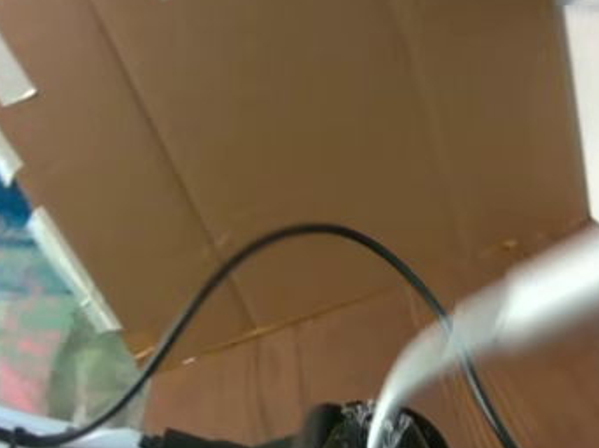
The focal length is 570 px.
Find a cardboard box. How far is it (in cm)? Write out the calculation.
Location: (331, 88)
Opposite edges: (18, 177), (561, 36)
Span in the image = sqrt((561 - 18)^2 + (177 - 36)^2) = 561 px
True span ≈ 81.1 cm
Depth = focal length * true span / span in the image = 570 * 81.1 / 561 = 82.4 cm
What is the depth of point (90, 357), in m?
0.967
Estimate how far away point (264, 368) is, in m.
0.901
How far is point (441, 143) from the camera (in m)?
0.878
